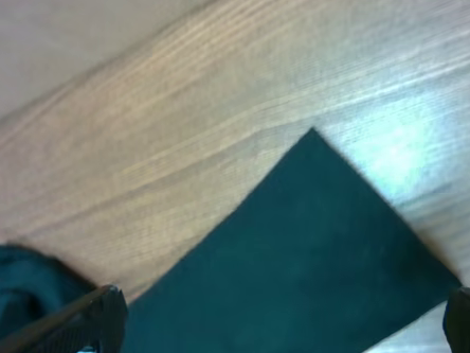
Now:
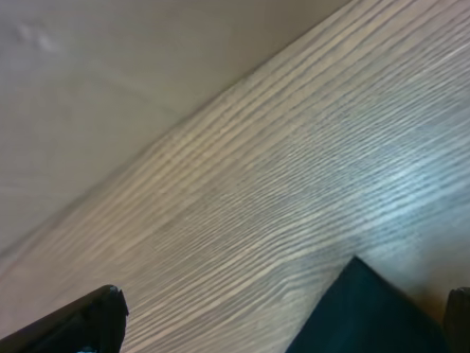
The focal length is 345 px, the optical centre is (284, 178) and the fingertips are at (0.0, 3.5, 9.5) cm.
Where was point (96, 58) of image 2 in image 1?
out of view
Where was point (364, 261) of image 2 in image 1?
[319, 134]
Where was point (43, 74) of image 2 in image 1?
out of view
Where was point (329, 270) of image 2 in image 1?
[293, 138]
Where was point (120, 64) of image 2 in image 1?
out of view
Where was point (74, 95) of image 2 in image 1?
out of view
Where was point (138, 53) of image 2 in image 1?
out of view
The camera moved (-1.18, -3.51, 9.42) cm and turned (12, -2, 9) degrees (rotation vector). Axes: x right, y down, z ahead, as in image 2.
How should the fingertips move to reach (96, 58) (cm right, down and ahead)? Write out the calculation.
Same point in image 1: out of view, so can't triangulate
Depth ≈ 21.5 cm
Right of the camera ≈ -11.9 cm
Down from the camera ≈ -7.6 cm
Offset = (right, down, depth) - fingertips = (-11.9, -7.6, 21.5) - (0.0, 3.5, 9.5) = (-11.9, -11.1, 12.0) cm
Between the fingers? no
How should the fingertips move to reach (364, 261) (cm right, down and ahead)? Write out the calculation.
Same point in image 1: (319, 134)
Lens distortion: small
Corrected for the turn = (319, 134) rotated by (-12, 2, -9) degrees = (329, 200)
Shift in y = 200 - 261 = -61 px
Pixels from centre = 200 - 178 = 22 px
Depth = (focal length · move down - pixels from centre · move ahead) / shift = (345 · (-3.51) - 22 · 9.42) / (-61) = (-1210.95 - 207.24) / (-61) = -1418.19 / (-61) = 23.2 cm
Right of the camera = (x - centre x) · depth / focal length = (364 - 284) · 23.2 / 345 = 5.4 cm
Down from the camera = (y - centre y) · depth / focal length = (261 - 178) · 23.2 / 345 = 5.6 cm
Offset = (right, down, depth) - fingertips = (5.4, 5.6, 23.2) - (0.0, 3.5, 9.5) = (5.4, 2.1, 13.7) cm
Between the fingers? no
